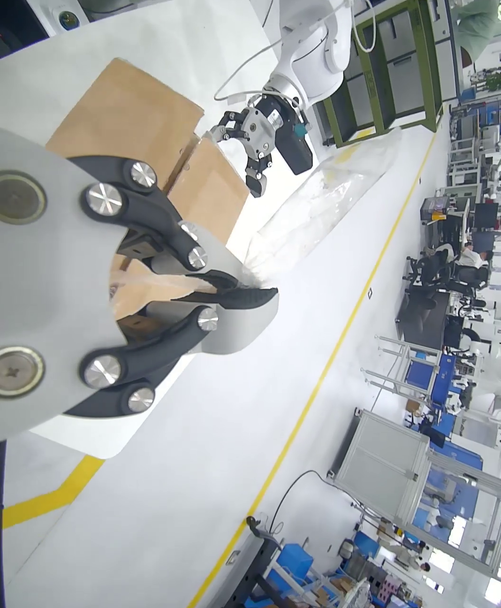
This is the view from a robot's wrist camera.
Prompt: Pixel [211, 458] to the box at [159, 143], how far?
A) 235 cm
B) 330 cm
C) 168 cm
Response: C

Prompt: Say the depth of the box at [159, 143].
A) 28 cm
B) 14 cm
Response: A

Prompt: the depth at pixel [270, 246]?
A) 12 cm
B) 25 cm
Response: A

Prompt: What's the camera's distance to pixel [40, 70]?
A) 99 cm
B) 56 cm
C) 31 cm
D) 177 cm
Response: C

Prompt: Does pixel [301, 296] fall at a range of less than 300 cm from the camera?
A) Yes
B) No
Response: A

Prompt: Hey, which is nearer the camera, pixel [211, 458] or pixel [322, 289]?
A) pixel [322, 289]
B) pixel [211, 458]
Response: B

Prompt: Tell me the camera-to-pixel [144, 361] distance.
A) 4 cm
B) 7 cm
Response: B

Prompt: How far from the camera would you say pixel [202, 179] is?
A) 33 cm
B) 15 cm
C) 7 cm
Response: A

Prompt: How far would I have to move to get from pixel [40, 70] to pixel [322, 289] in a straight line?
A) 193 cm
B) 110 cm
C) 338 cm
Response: A

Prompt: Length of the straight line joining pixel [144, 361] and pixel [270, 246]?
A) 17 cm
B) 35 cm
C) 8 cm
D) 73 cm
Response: C

